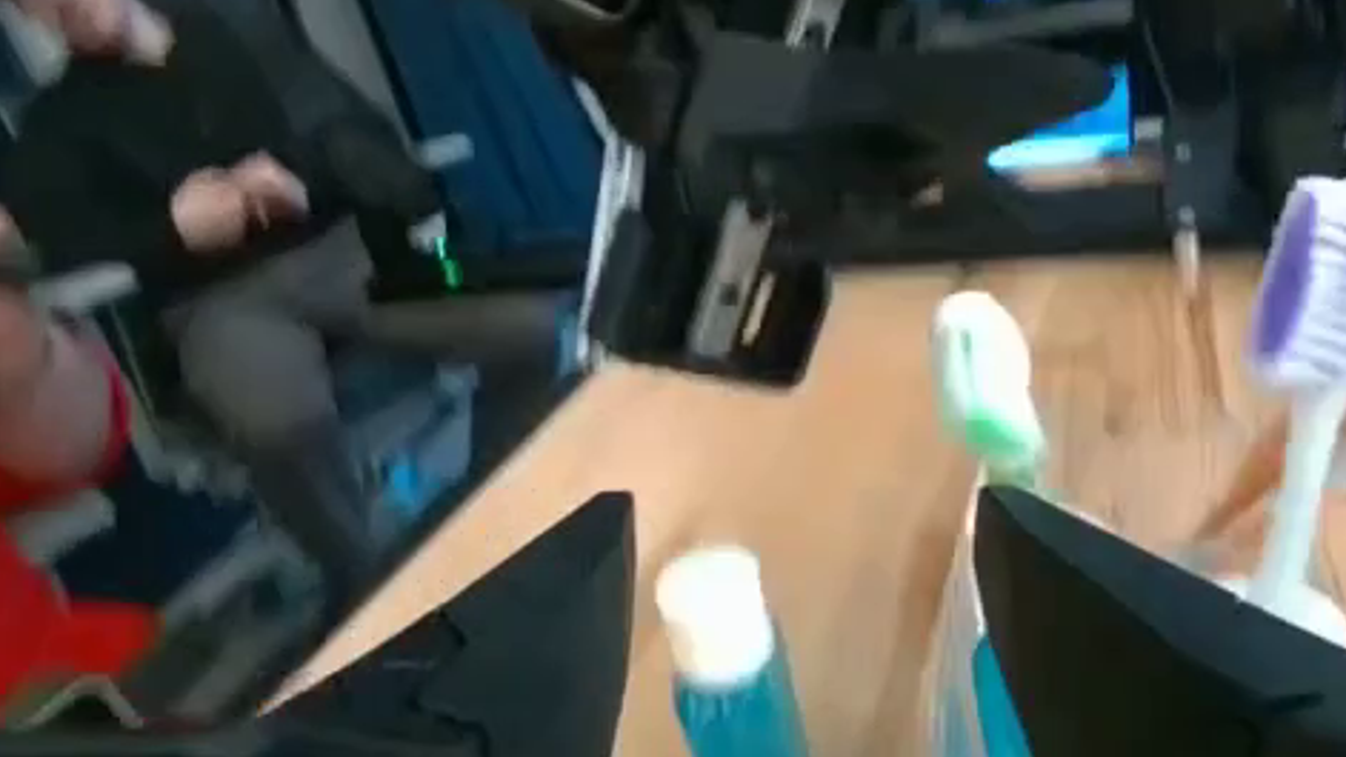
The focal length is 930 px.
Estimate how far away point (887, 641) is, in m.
0.293
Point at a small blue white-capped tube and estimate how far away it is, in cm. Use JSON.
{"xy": [735, 695], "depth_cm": 19.5}
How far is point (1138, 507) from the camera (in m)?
0.321
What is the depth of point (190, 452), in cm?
152.1
